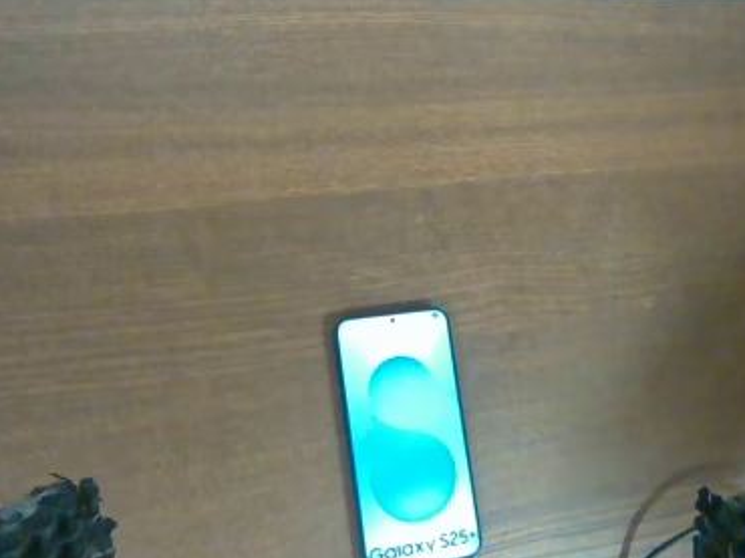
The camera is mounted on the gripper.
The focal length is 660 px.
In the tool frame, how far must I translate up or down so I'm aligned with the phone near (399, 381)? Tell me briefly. Go 160 millimeters down.
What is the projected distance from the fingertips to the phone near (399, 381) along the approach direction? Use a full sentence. The forward offset of the phone near (399, 381) from the gripper's fingertips along the tool axis is 277 millimeters.
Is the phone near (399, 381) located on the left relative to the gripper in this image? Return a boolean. True
